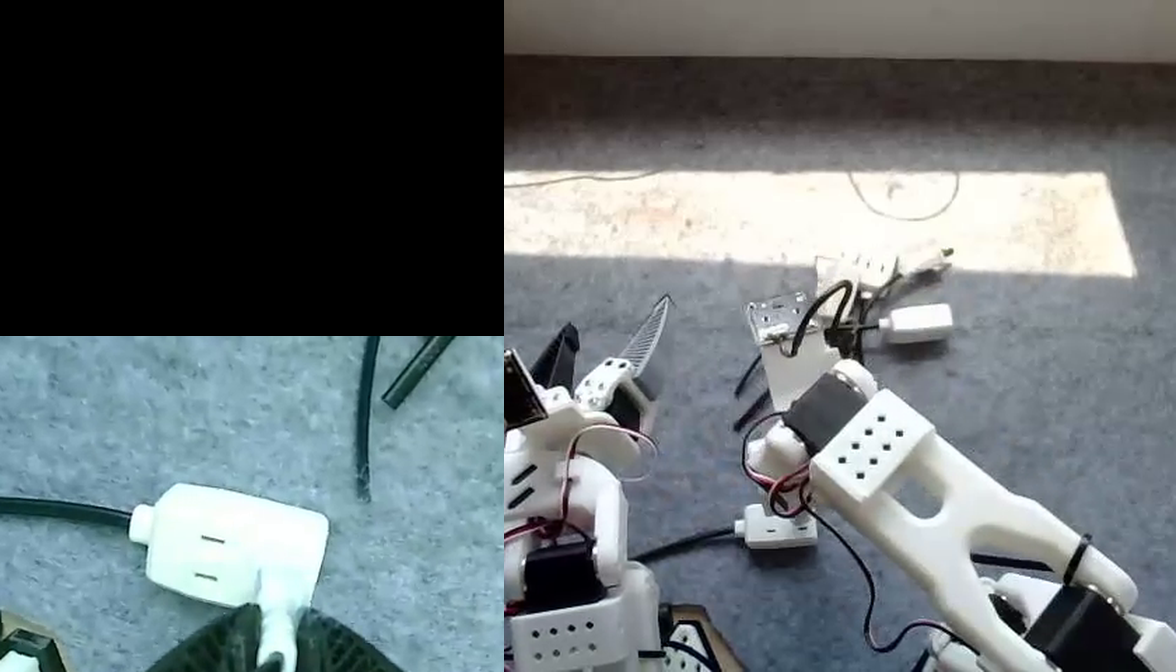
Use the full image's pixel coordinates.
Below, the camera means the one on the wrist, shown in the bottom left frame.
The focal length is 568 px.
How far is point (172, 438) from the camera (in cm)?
16.9
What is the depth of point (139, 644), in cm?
19.4
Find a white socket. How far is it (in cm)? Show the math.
Location: (231, 545)
Edge pixels: (129, 525), (319, 570)
Span in the image = √((319 - 129)² + (570 - 525)²) = 195 px
Actual span ≈ 5.8 cm
Distance = focal length · actual span / span in the image = 568 · 5.8 / 195 = 16.9 cm
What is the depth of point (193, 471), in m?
0.173
